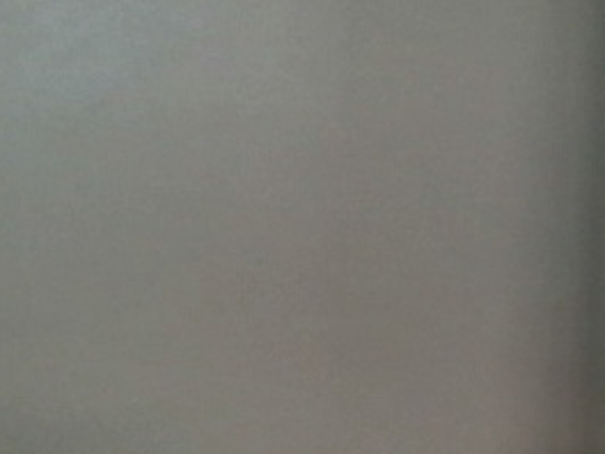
Does the surface at column 33, row 368 fall at a range of less than 0.45 m from the camera? Reply YES or NO.
Answer:
NO.
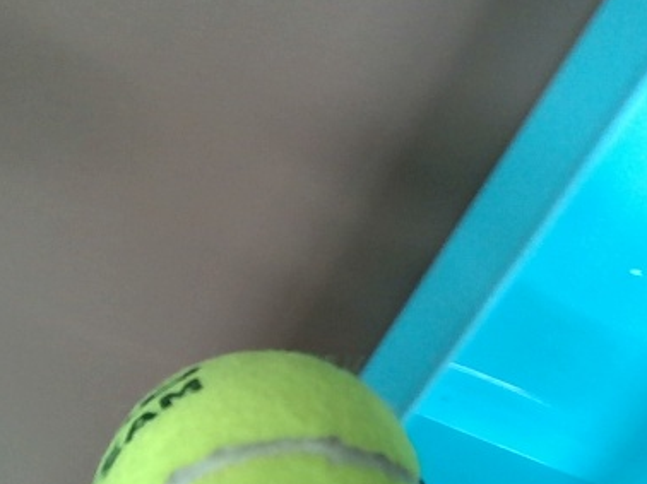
Does the surface at column 567, row 406 fall at a range of less than 0.16 m from the camera? Reply YES or NO.
Answer:
NO.
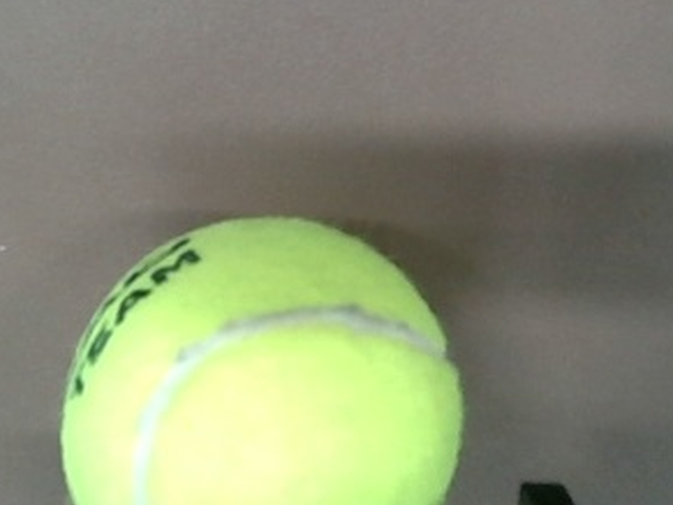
Does the surface at column 431, row 471 fall at a range of less than 0.22 m from the camera? Reply YES or NO.
Answer:
YES.
